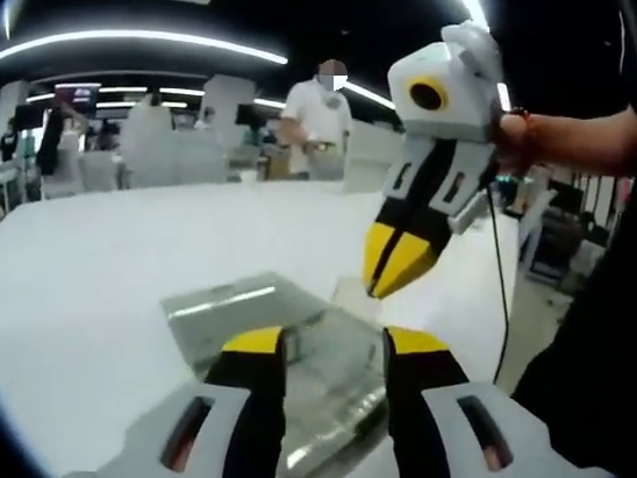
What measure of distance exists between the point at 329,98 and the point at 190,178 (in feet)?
3.138

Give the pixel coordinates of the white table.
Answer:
[90, 266]

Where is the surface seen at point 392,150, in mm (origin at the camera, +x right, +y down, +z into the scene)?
(440, -526, 1366)

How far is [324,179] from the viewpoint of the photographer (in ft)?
5.067

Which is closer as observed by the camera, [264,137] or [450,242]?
[450,242]

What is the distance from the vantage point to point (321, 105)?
1.362 meters

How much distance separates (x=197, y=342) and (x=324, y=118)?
1467 millimetres

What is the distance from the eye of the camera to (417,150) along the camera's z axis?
170 millimetres

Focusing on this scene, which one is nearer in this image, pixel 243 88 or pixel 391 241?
pixel 391 241

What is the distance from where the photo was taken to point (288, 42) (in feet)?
10.380

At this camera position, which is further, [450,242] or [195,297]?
[450,242]

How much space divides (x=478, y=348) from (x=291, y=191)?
974 millimetres

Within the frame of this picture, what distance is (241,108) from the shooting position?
11.180 feet

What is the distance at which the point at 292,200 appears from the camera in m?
0.914

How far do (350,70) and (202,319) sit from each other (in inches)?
190.86

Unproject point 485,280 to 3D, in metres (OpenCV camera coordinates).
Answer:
(0.349, 0.095, 0.431)

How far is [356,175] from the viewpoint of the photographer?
120.6cm

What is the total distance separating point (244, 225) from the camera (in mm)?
603
